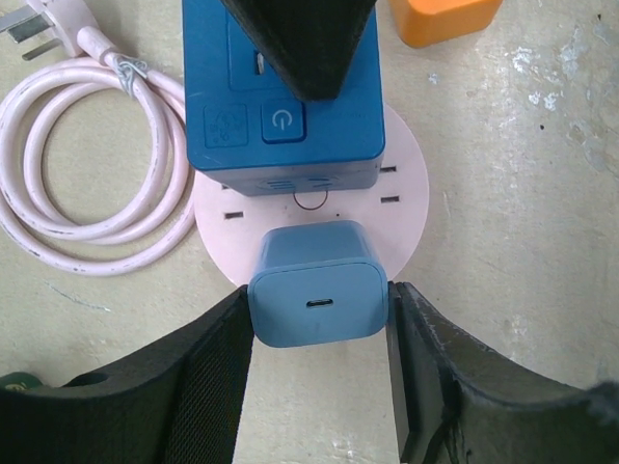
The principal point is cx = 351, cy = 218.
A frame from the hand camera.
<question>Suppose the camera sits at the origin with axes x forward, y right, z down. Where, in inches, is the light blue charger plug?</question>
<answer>(5.2, -0.4, 0.8)</answer>
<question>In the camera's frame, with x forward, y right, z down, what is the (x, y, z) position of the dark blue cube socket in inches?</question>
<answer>(5.0, -0.8, -1.3)</answer>
